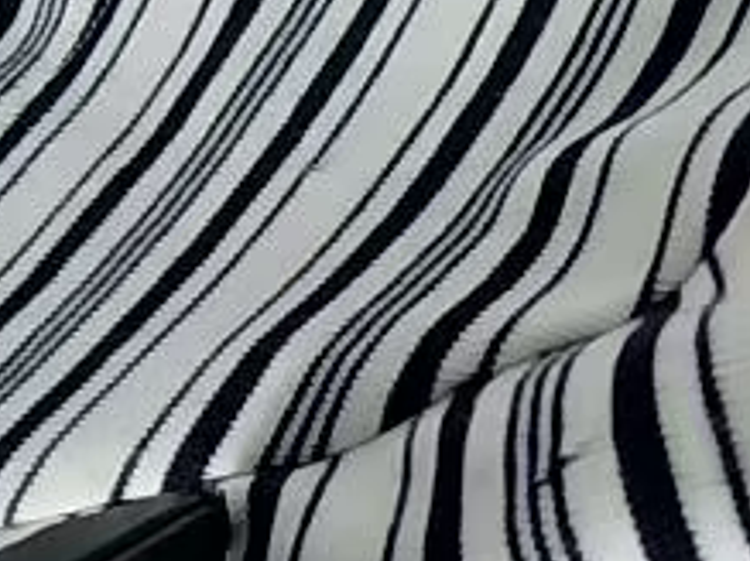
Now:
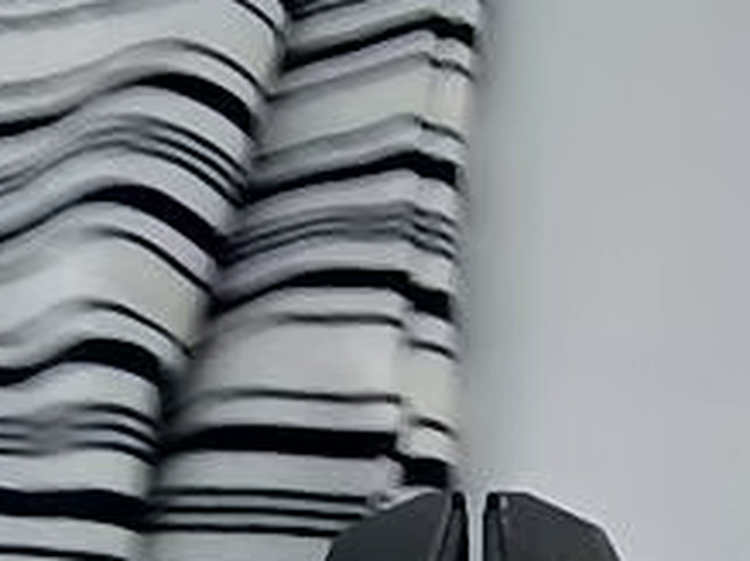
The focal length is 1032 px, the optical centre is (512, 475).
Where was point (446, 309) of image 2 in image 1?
moved
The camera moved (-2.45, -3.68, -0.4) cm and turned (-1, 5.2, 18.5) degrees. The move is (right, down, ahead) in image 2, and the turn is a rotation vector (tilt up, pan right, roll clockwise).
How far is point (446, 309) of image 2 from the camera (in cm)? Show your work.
In image 1: it moved, so can't triangulate
Depth by eye ~ 15.1 cm
